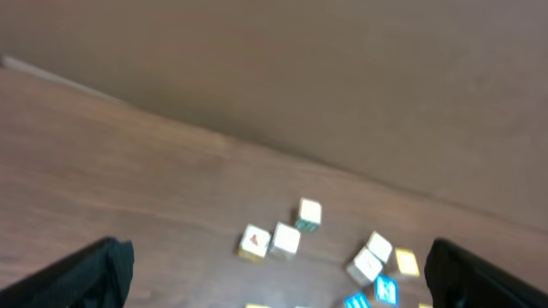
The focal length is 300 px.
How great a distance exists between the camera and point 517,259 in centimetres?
53.0

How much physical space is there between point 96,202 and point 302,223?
27.4cm

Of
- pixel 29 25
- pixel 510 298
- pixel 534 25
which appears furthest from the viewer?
pixel 29 25

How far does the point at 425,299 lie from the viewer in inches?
16.82

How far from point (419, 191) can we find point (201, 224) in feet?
1.324

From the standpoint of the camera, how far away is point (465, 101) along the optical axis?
15.69 inches

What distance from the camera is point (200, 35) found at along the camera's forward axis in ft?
1.315

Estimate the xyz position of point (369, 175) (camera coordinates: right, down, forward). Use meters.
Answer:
(0.175, 0.039, 0.546)

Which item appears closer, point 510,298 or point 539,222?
point 510,298

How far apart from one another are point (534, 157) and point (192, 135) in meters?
0.531

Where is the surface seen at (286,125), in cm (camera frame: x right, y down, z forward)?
(2.1, -4.7, 49.0)

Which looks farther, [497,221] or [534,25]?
[497,221]

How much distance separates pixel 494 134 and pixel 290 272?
0.353m

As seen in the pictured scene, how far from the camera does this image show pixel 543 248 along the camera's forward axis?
0.567 m

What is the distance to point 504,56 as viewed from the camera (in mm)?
347

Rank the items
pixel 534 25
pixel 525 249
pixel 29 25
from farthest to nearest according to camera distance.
pixel 525 249
pixel 29 25
pixel 534 25

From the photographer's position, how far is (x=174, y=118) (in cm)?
52.8

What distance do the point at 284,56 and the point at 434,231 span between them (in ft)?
1.279

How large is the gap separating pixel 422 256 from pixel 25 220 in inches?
21.65

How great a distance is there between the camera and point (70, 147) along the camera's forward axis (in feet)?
1.343

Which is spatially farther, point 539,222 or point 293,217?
point 539,222

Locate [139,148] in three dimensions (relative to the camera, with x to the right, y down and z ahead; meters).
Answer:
(-0.203, -0.008, 0.440)

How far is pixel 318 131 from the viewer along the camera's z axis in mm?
487
